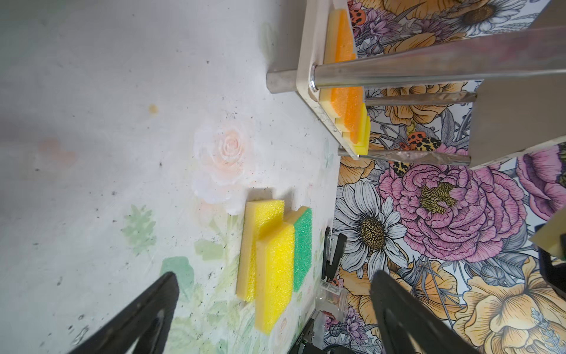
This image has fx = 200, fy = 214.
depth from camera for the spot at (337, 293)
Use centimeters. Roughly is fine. About 59 cm
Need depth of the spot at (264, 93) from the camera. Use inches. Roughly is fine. About 11 in
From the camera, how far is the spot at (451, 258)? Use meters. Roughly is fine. About 0.61 m
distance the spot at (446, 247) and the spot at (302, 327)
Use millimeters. About 499 mm
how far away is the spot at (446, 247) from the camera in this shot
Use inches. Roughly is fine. About 24 in
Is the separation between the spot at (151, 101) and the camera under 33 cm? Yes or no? Yes
